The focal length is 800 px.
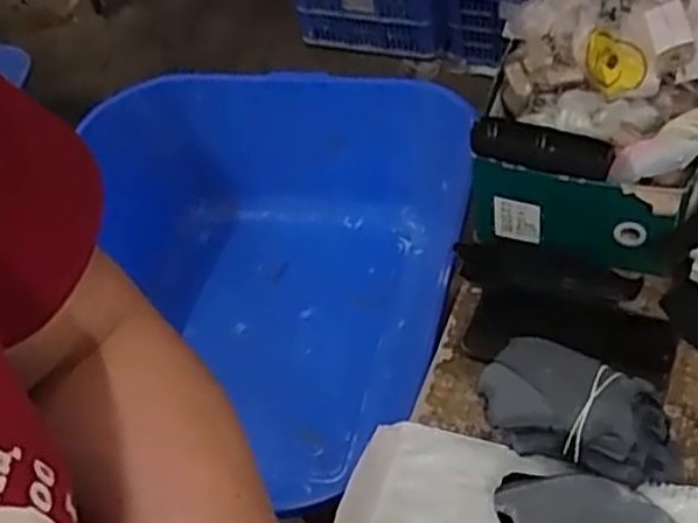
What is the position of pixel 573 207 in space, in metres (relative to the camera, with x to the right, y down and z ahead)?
(0.181, -0.044, 0.636)

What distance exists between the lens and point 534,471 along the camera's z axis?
21.14 inches

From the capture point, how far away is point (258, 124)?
114.0 cm

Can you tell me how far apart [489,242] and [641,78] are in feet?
0.610

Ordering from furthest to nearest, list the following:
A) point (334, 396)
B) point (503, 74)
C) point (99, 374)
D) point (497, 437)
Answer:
point (334, 396), point (503, 74), point (497, 437), point (99, 374)

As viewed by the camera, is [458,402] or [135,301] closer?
[135,301]

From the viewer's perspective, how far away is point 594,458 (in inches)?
20.59

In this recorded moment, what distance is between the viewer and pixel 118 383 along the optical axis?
12.95 inches

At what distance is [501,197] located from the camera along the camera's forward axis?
2.184ft

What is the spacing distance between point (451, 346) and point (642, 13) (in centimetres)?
31.5

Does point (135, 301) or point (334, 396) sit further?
point (334, 396)

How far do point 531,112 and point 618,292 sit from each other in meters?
0.178

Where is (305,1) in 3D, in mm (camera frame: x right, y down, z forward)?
(-98, -643, 2145)

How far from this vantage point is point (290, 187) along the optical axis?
3.738 ft

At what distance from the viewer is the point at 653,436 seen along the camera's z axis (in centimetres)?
51.7

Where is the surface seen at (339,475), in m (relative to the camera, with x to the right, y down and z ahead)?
(-0.011, 0.235, 0.869)

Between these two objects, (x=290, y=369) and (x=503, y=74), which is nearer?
(x=503, y=74)

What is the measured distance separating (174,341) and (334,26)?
1.892 m

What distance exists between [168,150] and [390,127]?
0.304 metres

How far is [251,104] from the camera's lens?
1139mm

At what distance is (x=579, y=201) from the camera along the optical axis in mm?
630

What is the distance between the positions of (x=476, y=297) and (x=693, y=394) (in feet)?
0.641

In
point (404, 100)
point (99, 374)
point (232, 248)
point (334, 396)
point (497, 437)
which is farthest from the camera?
point (232, 248)
